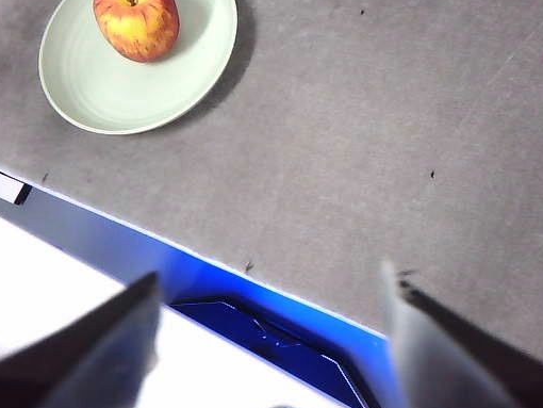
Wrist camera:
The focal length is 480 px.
If something struck the green plate at pixel (107, 93) on its right as seen in the photo, would the green plate at pixel (107, 93) move toward the middle or the edge of the frame? Answer: the edge
Suppose the apple at pixel (134, 6) were carried across to the other side of the gripper. Would the gripper then be to the right of it, as the camera sees it? Answer: no
Which way, right or left, is the correct direction to pan the camera to centre the green plate at pixel (107, 93)? Answer: left
